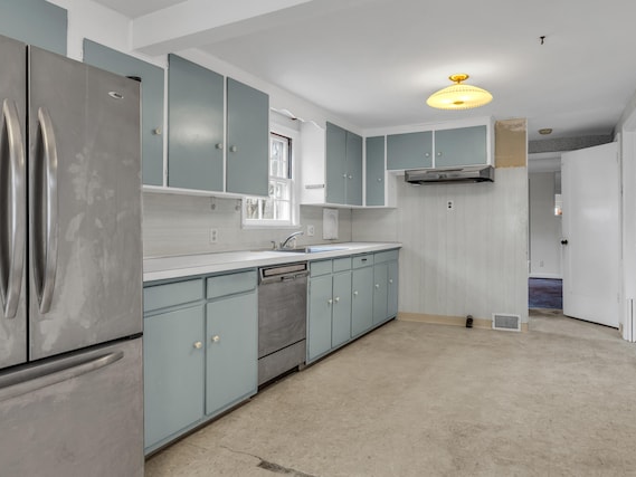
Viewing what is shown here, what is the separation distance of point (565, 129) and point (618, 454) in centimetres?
415

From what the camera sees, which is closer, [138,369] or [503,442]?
[138,369]

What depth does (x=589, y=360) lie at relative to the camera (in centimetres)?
369

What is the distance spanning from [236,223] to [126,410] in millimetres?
2064

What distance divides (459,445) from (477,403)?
60cm

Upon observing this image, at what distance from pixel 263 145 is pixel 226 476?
229 centimetres

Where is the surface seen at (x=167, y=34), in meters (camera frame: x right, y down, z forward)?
(-0.80, -1.08, 2.36)

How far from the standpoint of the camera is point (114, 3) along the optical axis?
2303 mm

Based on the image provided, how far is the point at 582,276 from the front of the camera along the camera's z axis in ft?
16.7

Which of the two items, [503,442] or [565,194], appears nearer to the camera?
[503,442]

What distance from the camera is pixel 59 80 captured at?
151 centimetres

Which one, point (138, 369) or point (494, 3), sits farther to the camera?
point (494, 3)

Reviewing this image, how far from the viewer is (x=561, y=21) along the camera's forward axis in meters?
2.49

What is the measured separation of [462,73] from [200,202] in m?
2.21

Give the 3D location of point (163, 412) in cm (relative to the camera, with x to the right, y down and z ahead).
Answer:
(-75, 85, 218)

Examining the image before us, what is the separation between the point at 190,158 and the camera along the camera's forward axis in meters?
2.78

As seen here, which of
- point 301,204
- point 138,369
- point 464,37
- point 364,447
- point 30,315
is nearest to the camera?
point 30,315

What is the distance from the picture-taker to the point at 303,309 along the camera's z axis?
3.38 meters

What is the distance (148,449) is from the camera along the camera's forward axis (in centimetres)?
211

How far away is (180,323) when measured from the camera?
2270mm

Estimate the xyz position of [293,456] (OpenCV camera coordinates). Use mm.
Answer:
(-121, 1084, 2198)

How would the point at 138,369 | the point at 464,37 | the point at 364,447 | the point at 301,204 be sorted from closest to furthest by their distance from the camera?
the point at 138,369
the point at 364,447
the point at 464,37
the point at 301,204

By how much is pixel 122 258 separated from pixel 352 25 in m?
1.84
